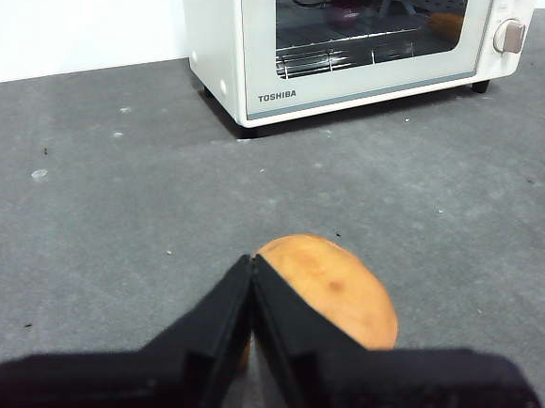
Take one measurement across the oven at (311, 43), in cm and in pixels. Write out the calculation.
Real span ≈ 40.2 cm
Edges: (185, 43), (524, 43)
Apparent span = 524 - 185 = 339 px
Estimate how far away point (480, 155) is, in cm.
41.7
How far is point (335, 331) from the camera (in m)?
0.085
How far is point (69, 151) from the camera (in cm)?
45.9
